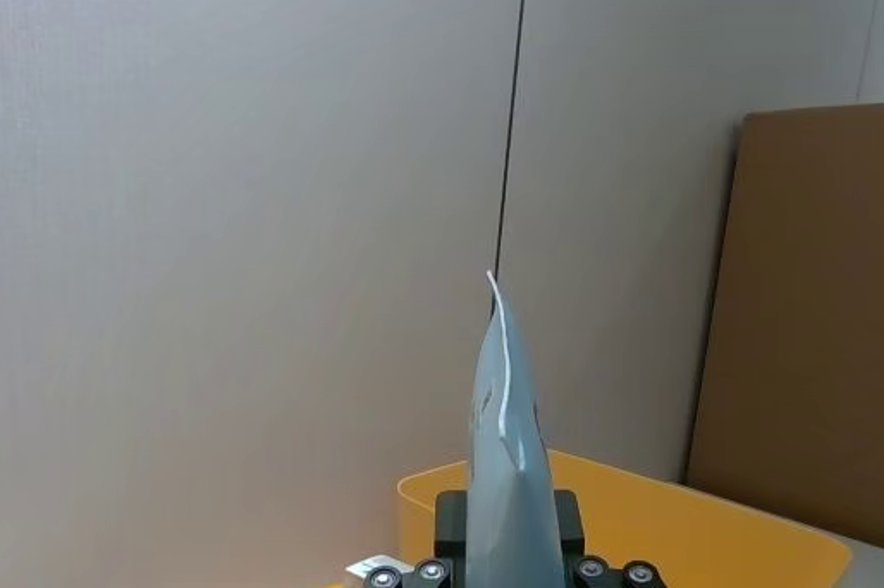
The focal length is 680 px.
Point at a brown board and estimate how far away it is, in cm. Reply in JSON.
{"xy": [869, 391], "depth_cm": 80.9}
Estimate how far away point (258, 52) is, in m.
0.404
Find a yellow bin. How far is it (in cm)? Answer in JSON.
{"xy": [750, 569], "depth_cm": 54.1}
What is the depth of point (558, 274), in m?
0.671
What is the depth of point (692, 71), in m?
0.769
